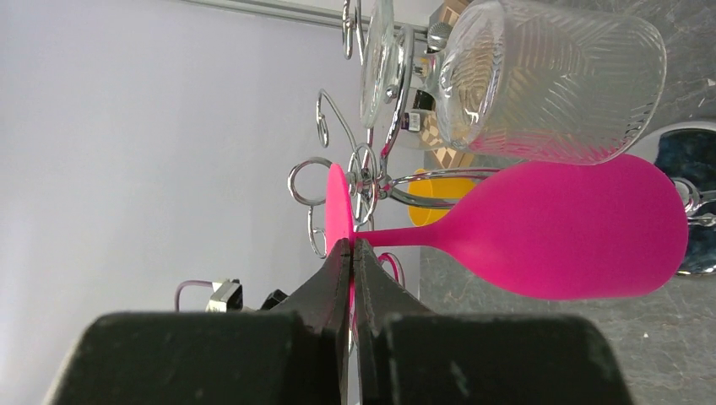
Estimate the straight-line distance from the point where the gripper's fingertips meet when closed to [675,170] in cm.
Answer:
35.2

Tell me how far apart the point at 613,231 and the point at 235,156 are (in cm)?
79.1

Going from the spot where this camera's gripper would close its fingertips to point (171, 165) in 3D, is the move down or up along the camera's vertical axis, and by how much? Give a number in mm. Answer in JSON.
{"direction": "up", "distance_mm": 102}

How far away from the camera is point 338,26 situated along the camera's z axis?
2.934 feet

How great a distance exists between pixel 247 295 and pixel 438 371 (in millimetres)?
882

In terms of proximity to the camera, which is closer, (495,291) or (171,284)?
(495,291)

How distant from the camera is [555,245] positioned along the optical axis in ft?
0.541

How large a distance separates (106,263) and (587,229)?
891mm

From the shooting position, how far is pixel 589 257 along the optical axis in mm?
165

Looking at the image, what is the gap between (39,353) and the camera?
2.443 feet

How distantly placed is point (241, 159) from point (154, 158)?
0.609 ft

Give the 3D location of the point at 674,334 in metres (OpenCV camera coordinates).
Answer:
(0.303, 0.125, 0.345)

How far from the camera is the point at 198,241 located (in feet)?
2.693

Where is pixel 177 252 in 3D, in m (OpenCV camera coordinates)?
(-0.398, 0.109, 0.810)

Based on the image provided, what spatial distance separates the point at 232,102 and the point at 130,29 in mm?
257

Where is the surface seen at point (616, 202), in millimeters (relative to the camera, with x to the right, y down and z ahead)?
(122, -1, 170)

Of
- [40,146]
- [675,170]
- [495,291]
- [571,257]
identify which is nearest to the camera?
[571,257]

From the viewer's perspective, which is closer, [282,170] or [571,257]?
[571,257]

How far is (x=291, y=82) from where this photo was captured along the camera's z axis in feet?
2.859

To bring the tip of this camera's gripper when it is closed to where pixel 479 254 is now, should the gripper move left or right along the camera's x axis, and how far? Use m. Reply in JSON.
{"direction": "right", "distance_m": 0.059}

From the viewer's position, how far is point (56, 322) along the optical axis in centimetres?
75.1

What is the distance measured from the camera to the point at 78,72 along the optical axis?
0.758 meters

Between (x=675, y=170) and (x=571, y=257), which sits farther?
(x=675, y=170)

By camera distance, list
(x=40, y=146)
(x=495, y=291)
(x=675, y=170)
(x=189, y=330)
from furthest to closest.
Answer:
(x=40, y=146)
(x=495, y=291)
(x=675, y=170)
(x=189, y=330)

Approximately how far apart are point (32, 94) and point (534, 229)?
3.174 ft

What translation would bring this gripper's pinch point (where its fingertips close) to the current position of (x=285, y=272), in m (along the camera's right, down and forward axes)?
(-0.167, 0.148, 0.721)

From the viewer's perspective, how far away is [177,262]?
0.810 meters
